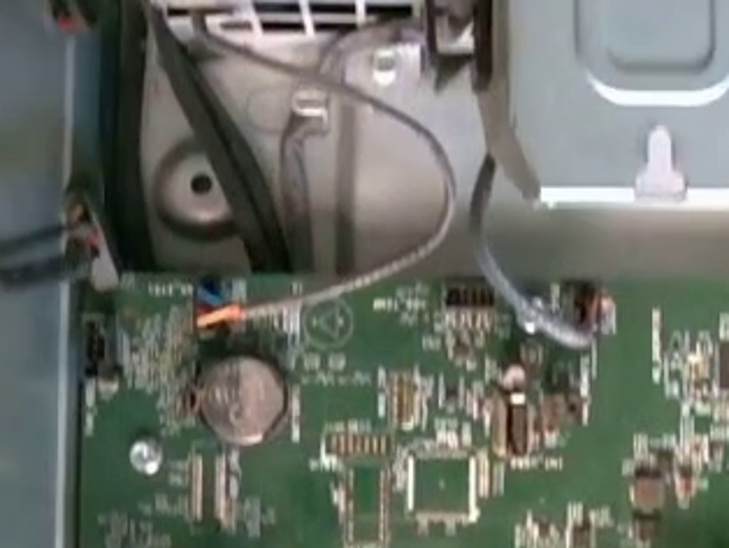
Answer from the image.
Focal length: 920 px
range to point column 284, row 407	22.1 centimetres
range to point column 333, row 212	24.5 centimetres
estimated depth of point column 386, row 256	24.2 centimetres
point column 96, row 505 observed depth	22.6 centimetres
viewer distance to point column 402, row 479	22.4 centimetres
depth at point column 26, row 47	19.8 centimetres
